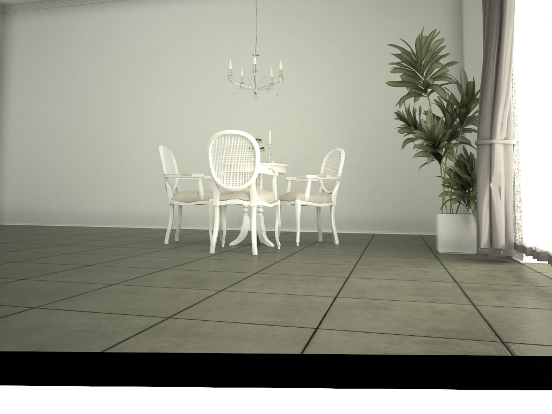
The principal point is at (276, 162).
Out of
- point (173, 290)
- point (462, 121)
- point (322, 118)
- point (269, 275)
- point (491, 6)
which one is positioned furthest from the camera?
point (322, 118)

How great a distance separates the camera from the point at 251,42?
7.61 m

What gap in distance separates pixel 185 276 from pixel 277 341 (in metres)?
1.43

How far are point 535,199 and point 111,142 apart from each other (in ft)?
22.1

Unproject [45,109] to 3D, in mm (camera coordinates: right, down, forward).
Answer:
(-4101, -929, 8450)

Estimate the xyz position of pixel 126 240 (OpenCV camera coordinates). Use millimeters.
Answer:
(-1700, 888, 5408)

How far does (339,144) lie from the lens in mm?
7138

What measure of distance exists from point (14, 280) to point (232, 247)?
2228 mm

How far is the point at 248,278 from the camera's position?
281cm

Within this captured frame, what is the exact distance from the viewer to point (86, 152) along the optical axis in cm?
818

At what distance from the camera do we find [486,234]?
3.60 meters

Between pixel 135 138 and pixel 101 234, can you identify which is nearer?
pixel 101 234

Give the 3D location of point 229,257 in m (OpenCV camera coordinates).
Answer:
(-0.37, 0.77, 3.81)

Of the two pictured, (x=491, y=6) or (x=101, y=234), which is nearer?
(x=491, y=6)

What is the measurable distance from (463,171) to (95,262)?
317cm

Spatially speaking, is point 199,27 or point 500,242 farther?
point 199,27

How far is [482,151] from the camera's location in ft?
12.1

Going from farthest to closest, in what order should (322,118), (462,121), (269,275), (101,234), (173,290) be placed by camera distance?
(322,118) > (101,234) > (462,121) > (269,275) > (173,290)

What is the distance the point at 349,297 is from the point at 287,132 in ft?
17.1

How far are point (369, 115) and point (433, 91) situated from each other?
8.39 ft

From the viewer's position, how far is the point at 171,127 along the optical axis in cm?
783

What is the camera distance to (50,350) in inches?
56.9

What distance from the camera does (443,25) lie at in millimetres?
6915
